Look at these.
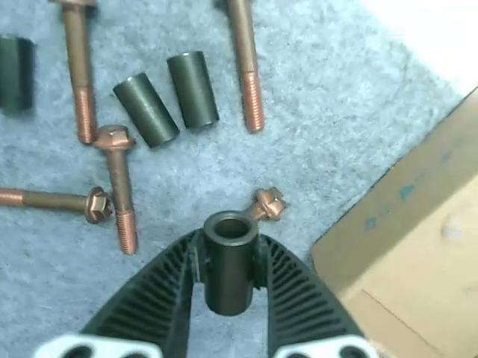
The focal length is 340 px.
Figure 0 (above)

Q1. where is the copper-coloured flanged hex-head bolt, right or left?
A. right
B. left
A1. B. left

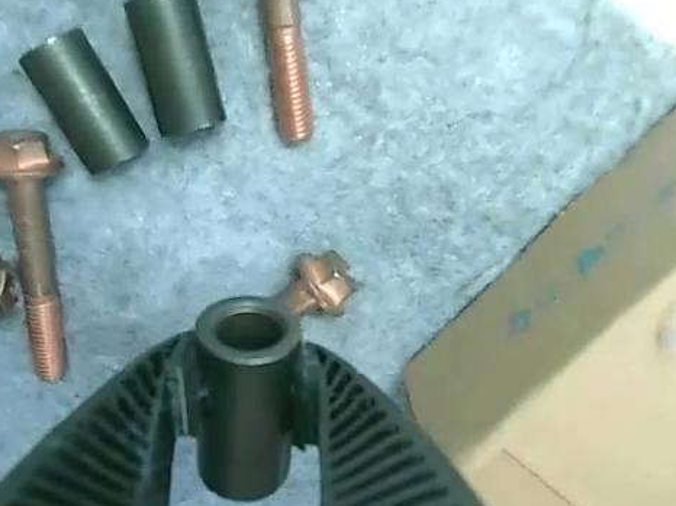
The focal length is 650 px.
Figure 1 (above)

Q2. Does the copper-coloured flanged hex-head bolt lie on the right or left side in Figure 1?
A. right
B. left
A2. B. left

